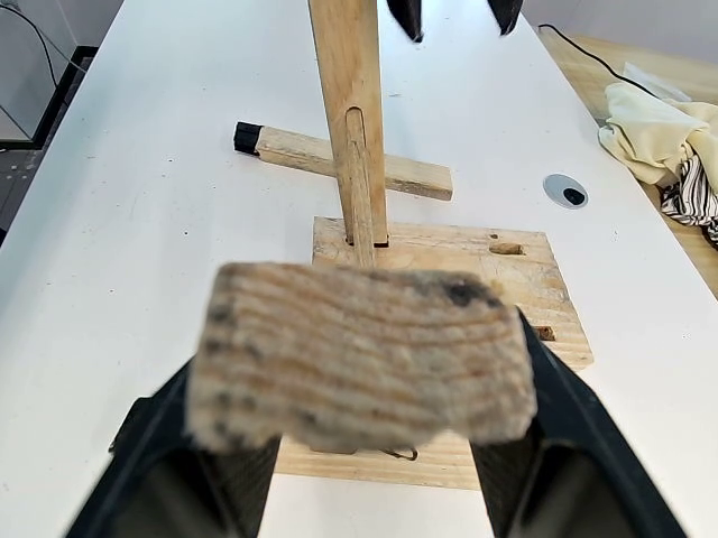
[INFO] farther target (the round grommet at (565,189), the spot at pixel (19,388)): The round grommet at (565,189)
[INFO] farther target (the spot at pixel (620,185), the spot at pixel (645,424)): The spot at pixel (620,185)
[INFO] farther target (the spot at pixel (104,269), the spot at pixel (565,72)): The spot at pixel (565,72)
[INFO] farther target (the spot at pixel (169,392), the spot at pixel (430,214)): The spot at pixel (430,214)
